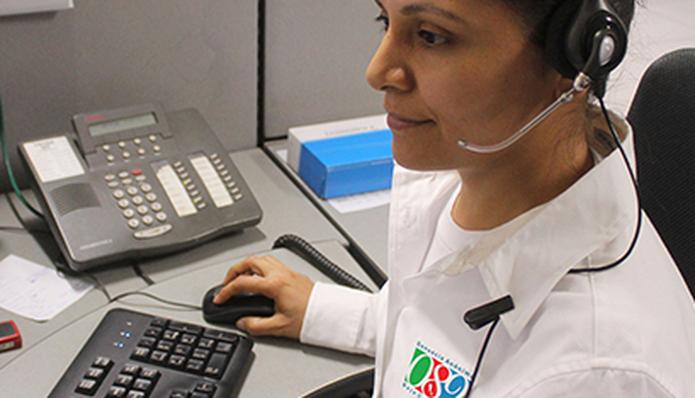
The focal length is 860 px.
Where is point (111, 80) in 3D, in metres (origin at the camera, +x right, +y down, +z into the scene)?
(-0.39, -0.20, 1.39)

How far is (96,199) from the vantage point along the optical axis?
3.90ft

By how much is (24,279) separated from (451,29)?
2.35ft

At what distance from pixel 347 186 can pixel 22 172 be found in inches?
21.1

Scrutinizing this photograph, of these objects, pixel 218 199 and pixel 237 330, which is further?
pixel 218 199

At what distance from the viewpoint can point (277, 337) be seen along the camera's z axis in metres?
1.03

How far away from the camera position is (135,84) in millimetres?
1412

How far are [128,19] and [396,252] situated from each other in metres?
0.67

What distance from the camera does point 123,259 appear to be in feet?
3.78

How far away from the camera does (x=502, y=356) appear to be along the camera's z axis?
0.76 metres

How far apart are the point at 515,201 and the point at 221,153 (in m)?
0.62

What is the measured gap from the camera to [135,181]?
1237 millimetres

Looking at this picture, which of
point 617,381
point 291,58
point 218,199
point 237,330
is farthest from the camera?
point 291,58

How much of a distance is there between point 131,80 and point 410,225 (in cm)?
65

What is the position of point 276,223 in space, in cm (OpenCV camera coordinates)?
(-11, 4, 130)

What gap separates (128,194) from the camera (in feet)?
3.98

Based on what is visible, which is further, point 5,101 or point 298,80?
point 298,80

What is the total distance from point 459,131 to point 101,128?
0.71 metres

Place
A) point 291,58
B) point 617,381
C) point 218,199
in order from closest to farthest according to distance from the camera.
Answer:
1. point 617,381
2. point 218,199
3. point 291,58

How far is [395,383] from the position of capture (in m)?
0.88

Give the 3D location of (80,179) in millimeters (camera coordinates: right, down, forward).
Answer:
(-384, -28, 1208)

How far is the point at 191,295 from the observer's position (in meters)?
1.10

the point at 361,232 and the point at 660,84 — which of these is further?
the point at 361,232
